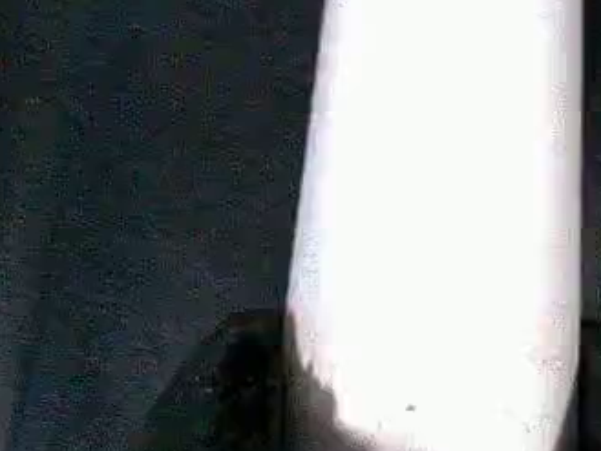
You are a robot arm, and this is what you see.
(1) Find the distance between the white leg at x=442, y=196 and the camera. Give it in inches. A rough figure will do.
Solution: 3 inches
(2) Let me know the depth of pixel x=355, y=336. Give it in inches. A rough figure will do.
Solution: 3 inches
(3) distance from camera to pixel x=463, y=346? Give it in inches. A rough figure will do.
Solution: 3 inches
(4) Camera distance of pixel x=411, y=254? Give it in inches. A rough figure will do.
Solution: 3 inches
